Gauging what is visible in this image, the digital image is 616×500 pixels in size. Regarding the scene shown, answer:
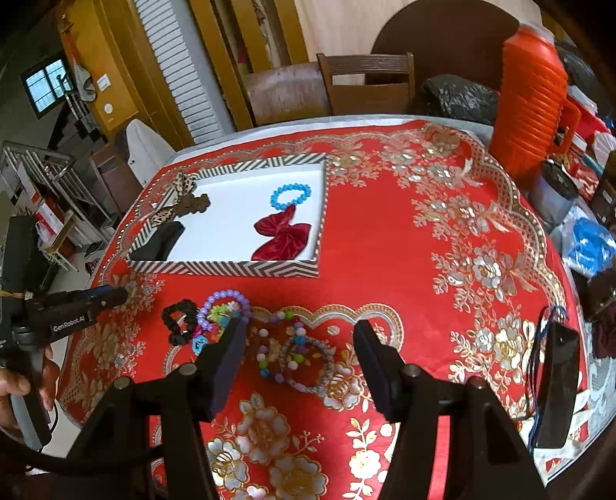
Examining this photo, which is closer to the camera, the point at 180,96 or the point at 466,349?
the point at 466,349

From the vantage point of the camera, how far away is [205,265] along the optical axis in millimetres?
287

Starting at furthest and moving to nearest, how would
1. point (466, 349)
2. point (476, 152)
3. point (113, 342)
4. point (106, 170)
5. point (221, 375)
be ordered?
point (106, 170)
point (476, 152)
point (113, 342)
point (466, 349)
point (221, 375)

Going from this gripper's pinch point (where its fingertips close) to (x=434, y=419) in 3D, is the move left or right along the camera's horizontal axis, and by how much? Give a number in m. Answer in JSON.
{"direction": "right", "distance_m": 0.039}

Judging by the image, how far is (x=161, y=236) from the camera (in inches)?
13.51

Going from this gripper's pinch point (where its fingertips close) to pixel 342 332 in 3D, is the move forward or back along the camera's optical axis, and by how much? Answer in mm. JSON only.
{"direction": "forward", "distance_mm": 105}

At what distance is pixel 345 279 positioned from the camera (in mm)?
270

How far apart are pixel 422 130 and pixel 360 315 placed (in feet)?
1.528

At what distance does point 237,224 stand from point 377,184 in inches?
9.27

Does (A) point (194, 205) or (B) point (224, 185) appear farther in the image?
(B) point (224, 185)

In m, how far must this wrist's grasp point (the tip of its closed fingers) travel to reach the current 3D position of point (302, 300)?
0.136

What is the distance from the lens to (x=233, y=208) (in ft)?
1.266

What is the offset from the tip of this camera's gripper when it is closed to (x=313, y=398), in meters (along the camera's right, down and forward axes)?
(0.014, 0.094, 0.071)

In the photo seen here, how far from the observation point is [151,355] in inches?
10.11

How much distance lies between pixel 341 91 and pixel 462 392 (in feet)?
3.257

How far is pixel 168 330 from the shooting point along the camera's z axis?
0.901 ft

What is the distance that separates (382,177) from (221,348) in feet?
1.225

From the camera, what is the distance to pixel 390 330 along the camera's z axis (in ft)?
0.733

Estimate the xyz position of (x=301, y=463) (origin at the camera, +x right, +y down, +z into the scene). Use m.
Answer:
(0.003, 0.189, 0.162)

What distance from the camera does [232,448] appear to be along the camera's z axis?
0.179m

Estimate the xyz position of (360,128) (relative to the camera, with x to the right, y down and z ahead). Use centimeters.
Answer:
(15.2, -32.7, 49.0)

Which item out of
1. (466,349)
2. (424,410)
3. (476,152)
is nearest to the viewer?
(424,410)

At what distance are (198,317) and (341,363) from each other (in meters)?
0.176

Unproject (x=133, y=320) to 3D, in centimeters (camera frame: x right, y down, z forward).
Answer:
(-25.7, 9.0, 29.6)

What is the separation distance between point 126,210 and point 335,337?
1302 millimetres

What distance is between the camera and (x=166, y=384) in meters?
0.065

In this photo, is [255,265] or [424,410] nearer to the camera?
[424,410]
